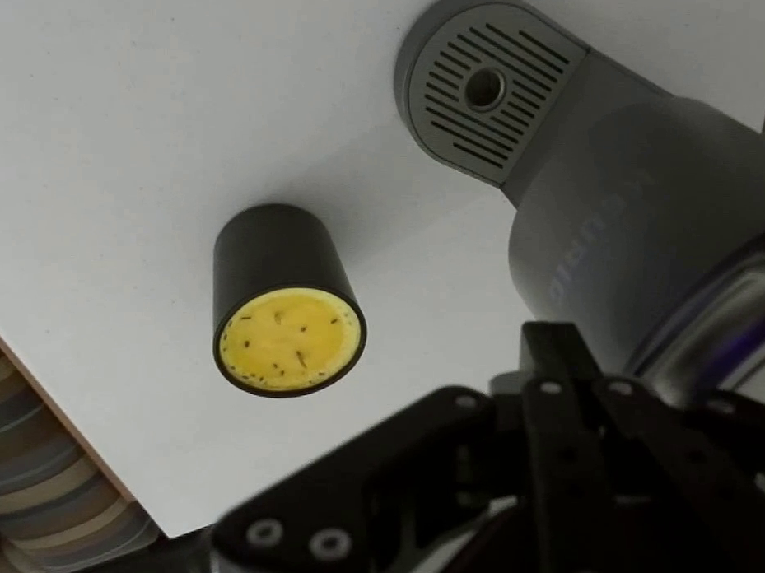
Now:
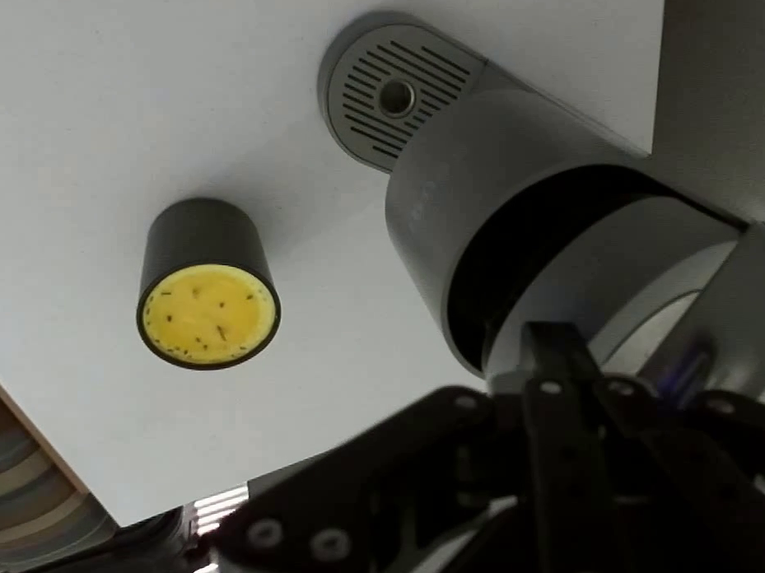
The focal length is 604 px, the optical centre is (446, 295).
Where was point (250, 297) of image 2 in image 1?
[335, 321]
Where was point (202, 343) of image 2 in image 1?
[280, 369]
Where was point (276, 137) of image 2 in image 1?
[355, 137]
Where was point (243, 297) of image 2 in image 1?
[327, 321]
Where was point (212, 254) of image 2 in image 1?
[295, 275]
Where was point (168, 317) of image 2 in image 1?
[245, 343]
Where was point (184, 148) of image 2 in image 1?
[256, 149]
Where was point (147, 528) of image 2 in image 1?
hidden
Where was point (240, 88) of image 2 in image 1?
[321, 83]
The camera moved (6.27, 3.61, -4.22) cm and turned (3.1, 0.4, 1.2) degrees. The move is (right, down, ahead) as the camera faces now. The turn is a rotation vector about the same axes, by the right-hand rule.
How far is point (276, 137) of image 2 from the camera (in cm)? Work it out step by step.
Match in image 1: (355, 137)
Lens distortion: small
Corrected for the turn = (355, 137) rotated by (-3.1, -0.4, -1.2) degrees = (349, 173)
Parallax in x = 349 − 276 = 73 px
Pixels from centre = 349 − 446 = -97 px
Depth = (focal length × move right − pixels from centre × move ahead) ÷ parallax = (604 × 6.27 − (-97) × (-4.22)) ÷ 73 = (3787.08 − 409.34) ÷ 73 = 3377.74 ÷ 73 = 46.3 cm
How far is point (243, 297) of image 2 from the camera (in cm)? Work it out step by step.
Match in image 1: (327, 321)
Lens distortion: small
Corrected for the turn = (327, 321) rotated by (-3.1, -0.4, -1.2) degrees = (323, 356)
Parallax in x = 323 − 243 = 80 px
Pixels from centre = 323 − 446 = -123 px
Depth = (focal length × move right − pixels from centre × move ahead) ÷ parallax = (604 × 6.27 − (-123) × (-4.22)) ÷ 80 = (3787.08 − 519.06) ÷ 80 = 3268.02 ÷ 80 = 40.9 cm
